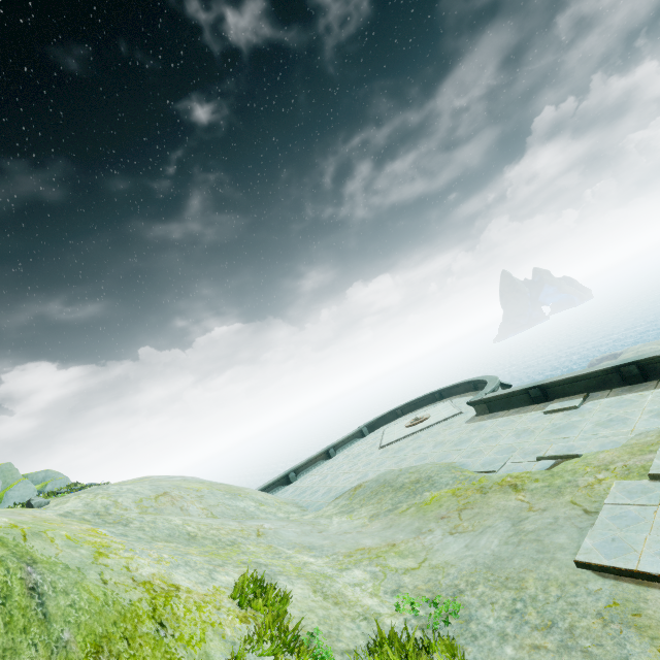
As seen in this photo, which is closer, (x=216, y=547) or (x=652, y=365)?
(x=216, y=547)

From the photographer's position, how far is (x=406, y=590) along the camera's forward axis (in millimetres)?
6098

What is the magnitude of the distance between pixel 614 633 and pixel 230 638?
4813mm

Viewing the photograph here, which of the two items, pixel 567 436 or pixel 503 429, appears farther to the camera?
pixel 503 429

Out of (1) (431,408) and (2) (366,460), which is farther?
(1) (431,408)

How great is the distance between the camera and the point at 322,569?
6910 millimetres

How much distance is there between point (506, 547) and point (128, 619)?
6.29 m

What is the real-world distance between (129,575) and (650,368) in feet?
54.4

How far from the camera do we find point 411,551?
7.38 metres

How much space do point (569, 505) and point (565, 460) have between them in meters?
2.28

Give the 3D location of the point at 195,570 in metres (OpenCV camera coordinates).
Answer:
(-2.23, 3.99, 5.47)

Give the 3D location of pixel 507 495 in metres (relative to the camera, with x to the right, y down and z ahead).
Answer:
(4.33, 4.03, 8.03)

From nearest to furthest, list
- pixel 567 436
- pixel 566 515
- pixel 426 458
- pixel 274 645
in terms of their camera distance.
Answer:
pixel 274 645 < pixel 566 515 < pixel 567 436 < pixel 426 458

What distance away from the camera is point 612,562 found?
4.78 metres

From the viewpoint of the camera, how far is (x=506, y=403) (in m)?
16.8

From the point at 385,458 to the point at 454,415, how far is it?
538 centimetres

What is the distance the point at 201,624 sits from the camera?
4461mm

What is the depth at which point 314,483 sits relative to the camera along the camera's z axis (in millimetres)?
20625

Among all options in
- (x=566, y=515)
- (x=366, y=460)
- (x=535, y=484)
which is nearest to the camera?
(x=566, y=515)

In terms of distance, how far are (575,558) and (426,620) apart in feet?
8.34

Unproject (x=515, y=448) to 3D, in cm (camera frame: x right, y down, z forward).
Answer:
(671, 428, 1197)

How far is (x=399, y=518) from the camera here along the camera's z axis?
31.0 ft

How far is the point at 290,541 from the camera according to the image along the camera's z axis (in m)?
8.69
